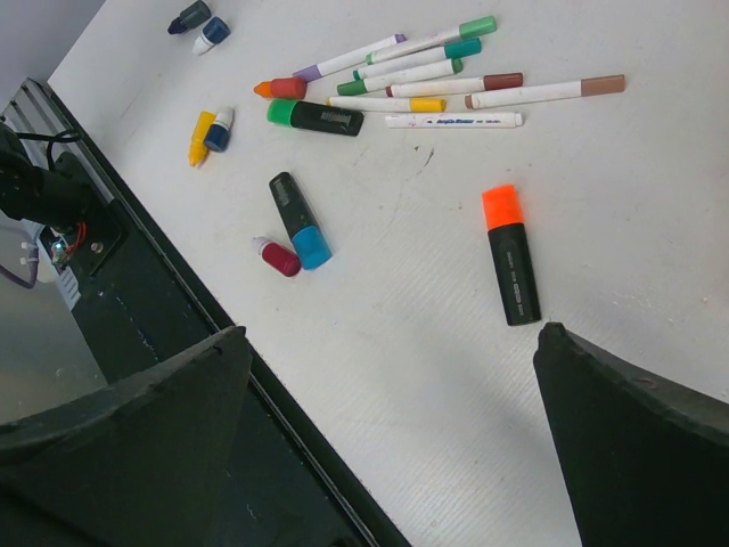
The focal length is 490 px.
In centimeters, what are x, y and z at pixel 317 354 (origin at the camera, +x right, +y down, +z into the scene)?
(-4.0, 7.0, 42.6)

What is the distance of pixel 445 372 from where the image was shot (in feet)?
1.21

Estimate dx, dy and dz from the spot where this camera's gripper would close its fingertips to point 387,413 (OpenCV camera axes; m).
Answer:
(0.010, 0.090, 0.235)

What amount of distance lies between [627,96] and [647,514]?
14.10 inches

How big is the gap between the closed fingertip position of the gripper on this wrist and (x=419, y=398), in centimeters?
24.1

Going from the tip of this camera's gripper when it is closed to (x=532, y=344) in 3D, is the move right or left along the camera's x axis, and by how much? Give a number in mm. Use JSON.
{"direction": "right", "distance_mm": 112}

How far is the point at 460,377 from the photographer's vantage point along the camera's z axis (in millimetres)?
364

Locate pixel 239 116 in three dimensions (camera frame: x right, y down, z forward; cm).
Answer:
(-13.4, -17.0, 54.5)

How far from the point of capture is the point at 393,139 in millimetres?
444

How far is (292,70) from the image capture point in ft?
1.72

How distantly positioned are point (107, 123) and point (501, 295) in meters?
0.57

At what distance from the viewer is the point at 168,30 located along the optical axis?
64.9cm

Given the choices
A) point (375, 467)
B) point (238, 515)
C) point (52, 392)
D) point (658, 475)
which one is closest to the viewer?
point (658, 475)

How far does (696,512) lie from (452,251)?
32.9cm

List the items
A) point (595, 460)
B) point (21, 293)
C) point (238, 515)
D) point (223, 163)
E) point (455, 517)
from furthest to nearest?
point (21, 293) > point (223, 163) > point (238, 515) > point (455, 517) > point (595, 460)

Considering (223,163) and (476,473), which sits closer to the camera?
(476,473)

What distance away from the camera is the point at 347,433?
39.5 centimetres

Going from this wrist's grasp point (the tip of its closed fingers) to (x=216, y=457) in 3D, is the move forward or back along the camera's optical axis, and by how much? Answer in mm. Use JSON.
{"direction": "back", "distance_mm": 25}

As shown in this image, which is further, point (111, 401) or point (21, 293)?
point (21, 293)

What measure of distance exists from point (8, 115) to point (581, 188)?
2.811ft

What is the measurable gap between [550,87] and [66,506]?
1.310 ft

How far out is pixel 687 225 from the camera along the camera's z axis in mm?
317

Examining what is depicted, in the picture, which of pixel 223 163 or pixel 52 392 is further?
pixel 52 392

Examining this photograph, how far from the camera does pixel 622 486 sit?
9.0cm

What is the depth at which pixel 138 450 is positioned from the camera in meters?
0.09

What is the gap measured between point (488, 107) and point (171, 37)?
1.485 ft

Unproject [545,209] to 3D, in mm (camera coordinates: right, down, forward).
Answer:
(137, -49, 365)
